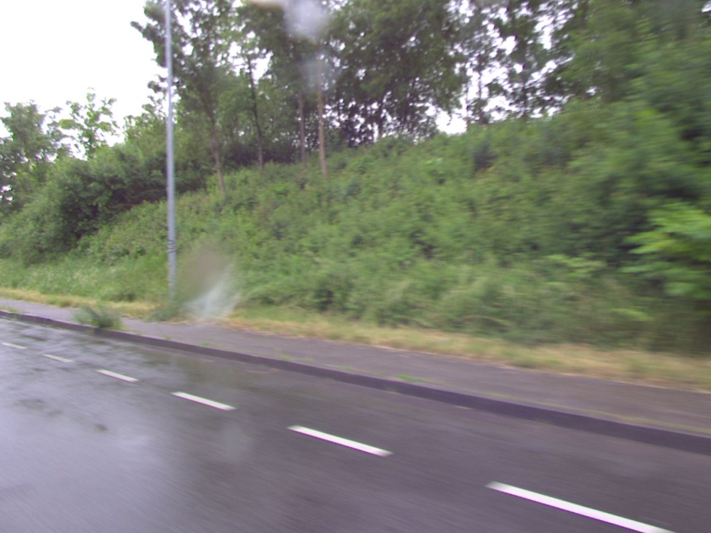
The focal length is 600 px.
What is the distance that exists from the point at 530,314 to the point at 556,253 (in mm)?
1645

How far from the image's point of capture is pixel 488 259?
10.4 m

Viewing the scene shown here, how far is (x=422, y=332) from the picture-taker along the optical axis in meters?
9.51

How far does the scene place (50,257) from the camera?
25437 millimetres

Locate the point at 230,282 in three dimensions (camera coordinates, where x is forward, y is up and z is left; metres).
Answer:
(13.68, -0.33, 2.82)

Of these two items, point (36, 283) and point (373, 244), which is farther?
point (36, 283)

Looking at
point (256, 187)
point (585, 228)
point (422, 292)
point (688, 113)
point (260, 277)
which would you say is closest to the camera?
point (688, 113)

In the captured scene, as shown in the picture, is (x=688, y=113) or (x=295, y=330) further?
(x=295, y=330)

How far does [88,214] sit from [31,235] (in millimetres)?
4012

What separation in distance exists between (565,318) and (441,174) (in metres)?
6.38

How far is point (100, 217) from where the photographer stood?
84.0 feet

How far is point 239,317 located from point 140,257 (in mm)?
9406

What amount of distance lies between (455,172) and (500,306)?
18.3 feet

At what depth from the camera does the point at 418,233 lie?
12052mm

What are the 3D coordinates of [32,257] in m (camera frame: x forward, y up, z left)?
(27.08, 0.41, 14.33)

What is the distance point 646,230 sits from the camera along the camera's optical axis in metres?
8.10

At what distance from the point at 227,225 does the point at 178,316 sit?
5226 mm

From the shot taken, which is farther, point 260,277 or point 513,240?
point 260,277

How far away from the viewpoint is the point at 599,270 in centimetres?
847

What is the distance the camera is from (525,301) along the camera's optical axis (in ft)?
26.8

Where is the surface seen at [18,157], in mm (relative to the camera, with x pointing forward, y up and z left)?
(34002, 5981, 18873)

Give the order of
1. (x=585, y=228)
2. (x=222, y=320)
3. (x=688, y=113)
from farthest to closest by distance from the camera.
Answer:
(x=222, y=320)
(x=585, y=228)
(x=688, y=113)

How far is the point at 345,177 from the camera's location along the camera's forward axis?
17384 mm
